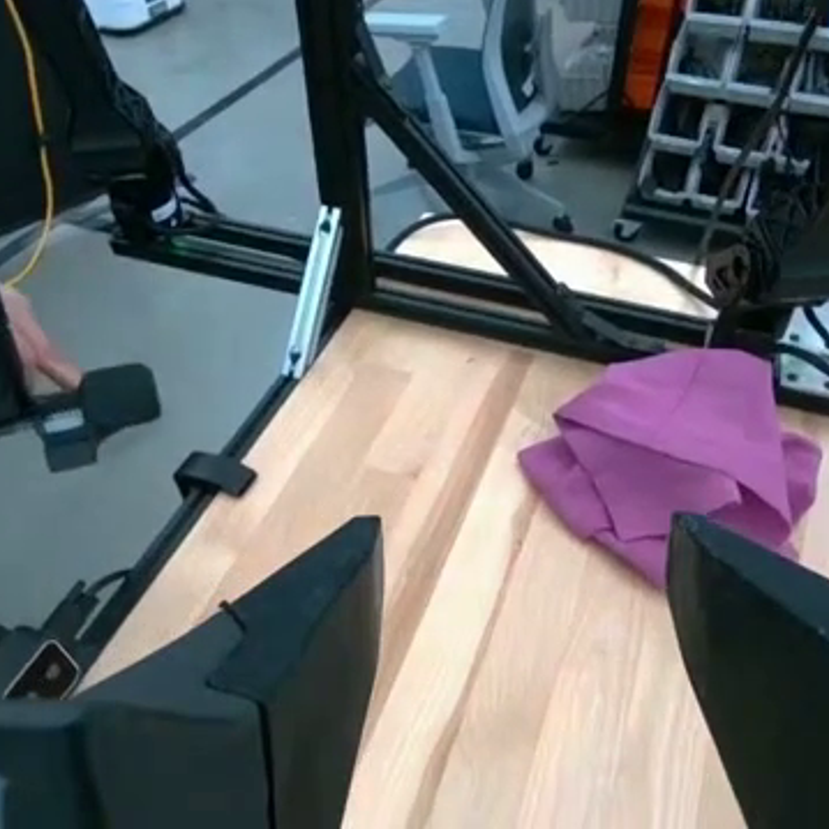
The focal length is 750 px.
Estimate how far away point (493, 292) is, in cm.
71.3
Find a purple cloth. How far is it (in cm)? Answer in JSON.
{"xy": [691, 462], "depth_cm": 50.2}
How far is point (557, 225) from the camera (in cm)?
239.0
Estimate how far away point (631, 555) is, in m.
0.512
